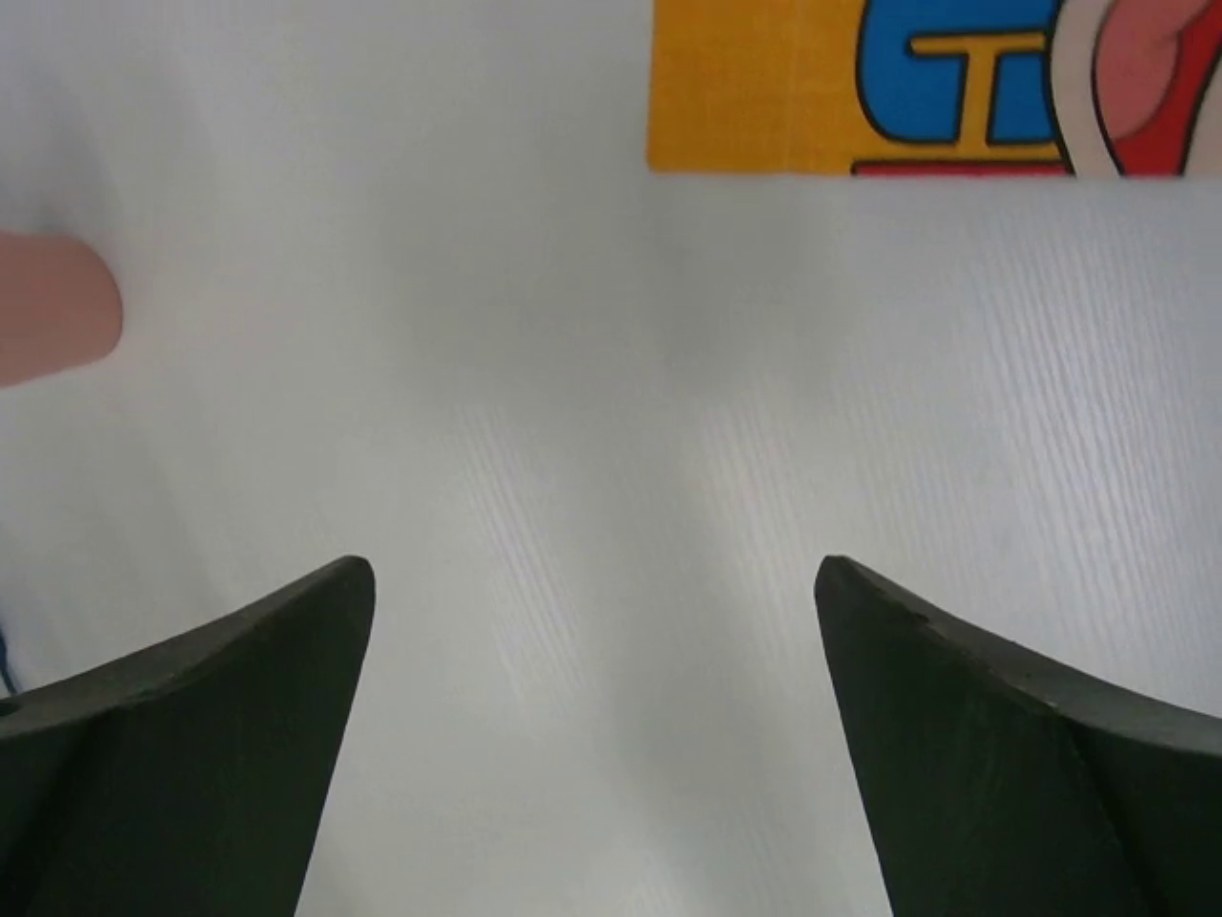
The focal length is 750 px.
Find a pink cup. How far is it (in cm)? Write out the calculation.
Pixel: (62, 306)
Edge pixels: (61, 237), (61, 369)
Apparent size = 369 - 237 = 132 px
Actual size ≈ 5.9 cm
Distance = focal length * actual size / apparent size = 750 * 5.9 / 132 = 33.5 cm
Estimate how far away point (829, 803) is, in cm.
30.8
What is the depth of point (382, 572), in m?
0.34
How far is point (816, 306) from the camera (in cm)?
25.7
